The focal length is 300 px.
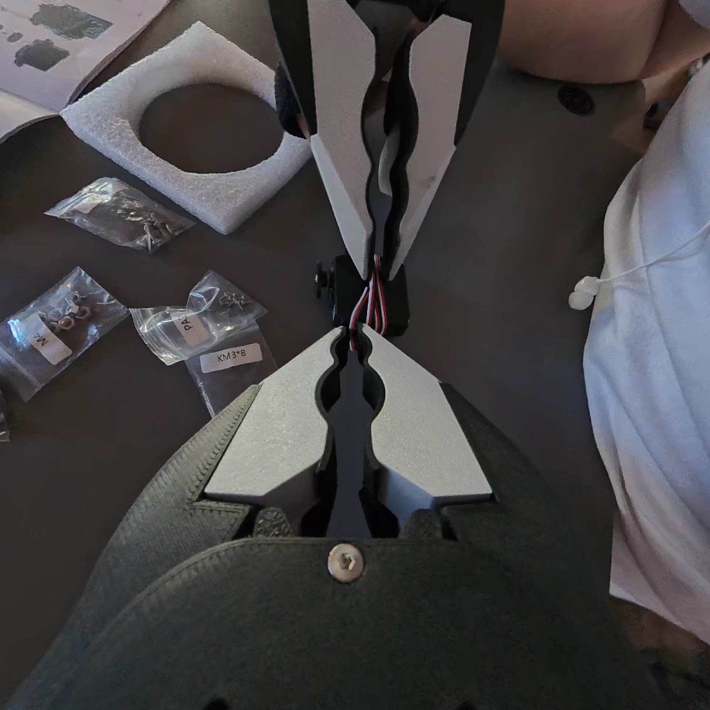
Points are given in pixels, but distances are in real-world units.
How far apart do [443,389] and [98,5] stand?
360 millimetres

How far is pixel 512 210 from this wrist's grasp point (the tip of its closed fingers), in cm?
16.1

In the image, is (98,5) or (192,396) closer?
(192,396)

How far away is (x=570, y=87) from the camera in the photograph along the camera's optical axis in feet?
0.873

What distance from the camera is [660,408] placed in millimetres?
156

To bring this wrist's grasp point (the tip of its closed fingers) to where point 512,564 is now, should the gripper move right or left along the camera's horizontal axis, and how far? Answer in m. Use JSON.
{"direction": "right", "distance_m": 0.029}

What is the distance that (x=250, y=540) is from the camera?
0.054 m

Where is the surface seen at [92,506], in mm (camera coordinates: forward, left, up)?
(133, 117, -68)

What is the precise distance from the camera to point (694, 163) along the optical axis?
15.6cm

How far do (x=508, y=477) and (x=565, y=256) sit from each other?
0.211m

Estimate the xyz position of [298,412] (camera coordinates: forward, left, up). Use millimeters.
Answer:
(85, 16, -16)

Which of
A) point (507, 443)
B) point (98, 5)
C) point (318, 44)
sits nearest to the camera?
point (507, 443)

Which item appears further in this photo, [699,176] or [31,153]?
[31,153]

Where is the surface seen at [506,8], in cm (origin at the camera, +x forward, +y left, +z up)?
(22.1, -11.2, 25.7)

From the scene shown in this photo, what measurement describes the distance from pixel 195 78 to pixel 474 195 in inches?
8.22

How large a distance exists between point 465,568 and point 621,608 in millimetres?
224

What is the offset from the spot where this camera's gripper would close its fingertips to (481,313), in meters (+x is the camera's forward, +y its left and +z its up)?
(0.038, -0.081, 0.012)

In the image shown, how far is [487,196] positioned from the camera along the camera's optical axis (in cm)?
21.8

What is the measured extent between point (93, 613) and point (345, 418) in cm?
11.8

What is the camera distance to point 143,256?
0.553 ft

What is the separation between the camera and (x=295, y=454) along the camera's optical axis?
73 millimetres

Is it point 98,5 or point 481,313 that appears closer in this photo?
point 481,313

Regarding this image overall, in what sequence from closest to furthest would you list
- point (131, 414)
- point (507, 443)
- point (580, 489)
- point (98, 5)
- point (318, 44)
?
point (507, 443) → point (318, 44) → point (131, 414) → point (580, 489) → point (98, 5)

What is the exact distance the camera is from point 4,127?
0.551ft

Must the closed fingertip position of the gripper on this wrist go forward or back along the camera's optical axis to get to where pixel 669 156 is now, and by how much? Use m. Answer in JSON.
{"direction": "forward", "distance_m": 0.020}

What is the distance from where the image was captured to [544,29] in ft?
0.752

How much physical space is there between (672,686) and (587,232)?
1.683 metres
